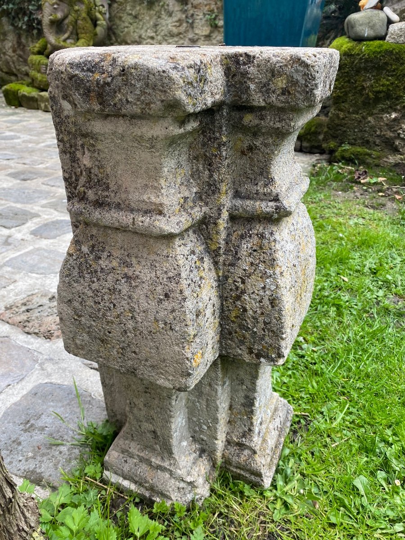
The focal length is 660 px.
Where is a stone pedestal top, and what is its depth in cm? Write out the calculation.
Position in the image: (191, 78)
Endpoints: (52, 80), (335, 73)
Size in the image = √((335 − 52)² + (80 − 73)²) = 283 px
True size ≈ 32.6 cm
Depth = focal length × true size ÷ size in the image = 660 × 32.6 ÷ 283 = 76.0 cm
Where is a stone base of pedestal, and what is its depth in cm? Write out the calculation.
Position in the image: (160, 477)
Endpoints: (104, 469), (209, 483)
Size in the image = √((209 − 104)² + (483 − 469)²) = 106 px
True size ≈ 16.1 cm
Depth = focal length × true size ÷ size in the image = 660 × 16.1 ÷ 106 = 100.2 cm
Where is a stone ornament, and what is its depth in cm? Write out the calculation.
Position in the image: (187, 250)
Endpoints: (184, 49), (191, 500)
Size in the image = √((191 − 184)² + (500 − 49)²) = 451 px
True size ≈ 58.2 cm
Depth = focal length × true size ÷ size in the image = 660 × 58.2 ÷ 451 = 85.2 cm
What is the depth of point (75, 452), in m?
1.101
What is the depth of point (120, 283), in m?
0.859
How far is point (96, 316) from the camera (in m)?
0.888
